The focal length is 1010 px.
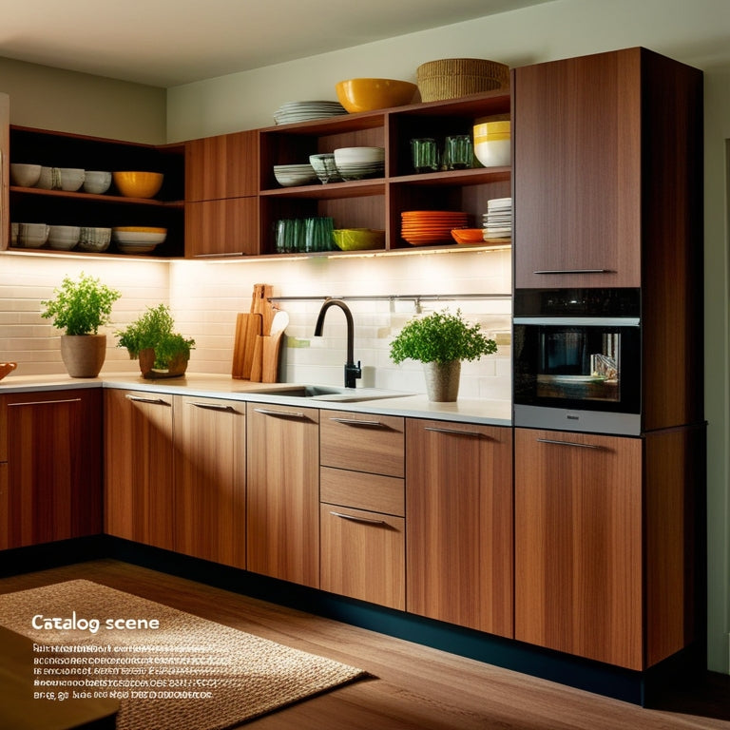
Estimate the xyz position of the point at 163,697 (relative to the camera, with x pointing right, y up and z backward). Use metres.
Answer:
(-0.67, -1.11, -3.35)

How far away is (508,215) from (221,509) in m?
1.84

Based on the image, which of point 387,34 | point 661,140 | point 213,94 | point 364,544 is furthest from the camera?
point 213,94

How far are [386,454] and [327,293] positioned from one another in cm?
143

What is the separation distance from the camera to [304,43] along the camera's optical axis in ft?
16.3

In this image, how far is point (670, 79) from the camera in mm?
3453

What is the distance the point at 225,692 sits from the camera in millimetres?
3400

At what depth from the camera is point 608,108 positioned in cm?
336

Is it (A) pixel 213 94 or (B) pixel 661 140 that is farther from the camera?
(A) pixel 213 94

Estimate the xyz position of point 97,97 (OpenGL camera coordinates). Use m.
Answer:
(-1.51, 1.51, -5.68)

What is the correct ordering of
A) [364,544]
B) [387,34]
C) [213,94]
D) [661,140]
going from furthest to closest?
[213,94], [387,34], [364,544], [661,140]

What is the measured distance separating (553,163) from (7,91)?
3198mm

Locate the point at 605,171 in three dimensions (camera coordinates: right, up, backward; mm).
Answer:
(802, 646, -3365)

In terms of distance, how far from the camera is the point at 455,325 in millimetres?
4129

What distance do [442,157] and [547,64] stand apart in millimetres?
915

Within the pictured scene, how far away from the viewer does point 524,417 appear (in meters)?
3.54

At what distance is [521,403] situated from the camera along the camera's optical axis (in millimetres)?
3553

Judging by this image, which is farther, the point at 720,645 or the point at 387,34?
the point at 387,34

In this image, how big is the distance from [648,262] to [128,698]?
2.24 metres

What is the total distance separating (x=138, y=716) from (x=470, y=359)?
6.11 feet

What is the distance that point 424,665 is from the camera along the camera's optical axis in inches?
145

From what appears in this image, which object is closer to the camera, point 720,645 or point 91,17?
point 720,645

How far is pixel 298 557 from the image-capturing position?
4.27 m
